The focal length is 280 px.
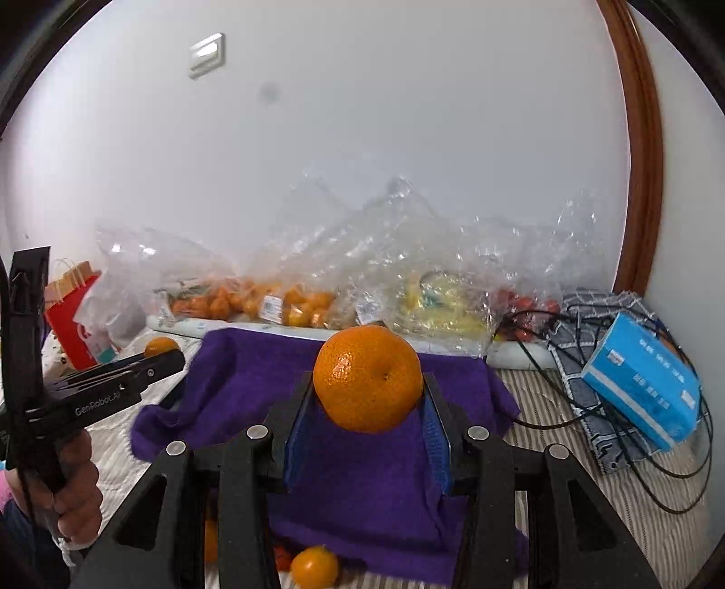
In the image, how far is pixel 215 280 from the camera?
470 millimetres

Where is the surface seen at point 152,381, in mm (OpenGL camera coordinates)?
(-150, -51, -147)

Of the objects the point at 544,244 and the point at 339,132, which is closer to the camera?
the point at 544,244

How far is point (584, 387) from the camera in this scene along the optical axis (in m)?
0.227

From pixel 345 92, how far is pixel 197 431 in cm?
49.5

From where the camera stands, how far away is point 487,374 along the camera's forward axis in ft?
0.845

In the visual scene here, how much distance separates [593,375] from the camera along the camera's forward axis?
0.696 feet

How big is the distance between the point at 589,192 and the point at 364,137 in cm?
38.8

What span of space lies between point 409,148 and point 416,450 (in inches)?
15.36

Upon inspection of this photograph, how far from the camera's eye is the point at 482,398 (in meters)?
0.231

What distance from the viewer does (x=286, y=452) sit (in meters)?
0.068

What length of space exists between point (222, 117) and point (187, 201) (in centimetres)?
18.6

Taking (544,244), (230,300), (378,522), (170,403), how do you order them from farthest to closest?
(230,300), (544,244), (170,403), (378,522)

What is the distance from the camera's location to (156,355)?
16.4 cm

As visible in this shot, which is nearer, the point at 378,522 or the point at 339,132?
the point at 378,522

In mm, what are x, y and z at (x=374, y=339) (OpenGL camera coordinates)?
(2, -12, -106)

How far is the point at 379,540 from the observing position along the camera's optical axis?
0.498ft

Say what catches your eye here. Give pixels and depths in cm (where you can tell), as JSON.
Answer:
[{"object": "red paper bag", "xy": [68, 316]}, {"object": "blue tissue pack", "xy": [643, 385]}, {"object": "purple towel", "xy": [254, 376], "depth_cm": 31.9}, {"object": "larger round tangerine", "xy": [368, 378], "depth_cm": 9.6}]
